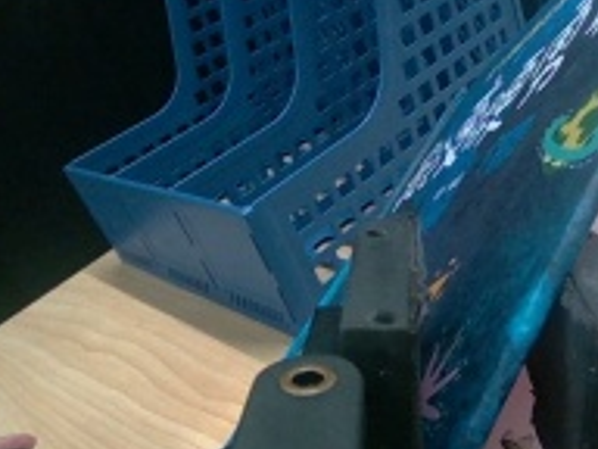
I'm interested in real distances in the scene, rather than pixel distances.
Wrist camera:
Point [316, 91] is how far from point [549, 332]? Around 402 millimetres.
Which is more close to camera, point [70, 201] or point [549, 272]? That would be point [549, 272].
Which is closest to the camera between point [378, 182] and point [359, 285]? Point [359, 285] is nearer the lens.
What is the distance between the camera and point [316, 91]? Estimated at 469 millimetres.
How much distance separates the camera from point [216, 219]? 383 millimetres or so.
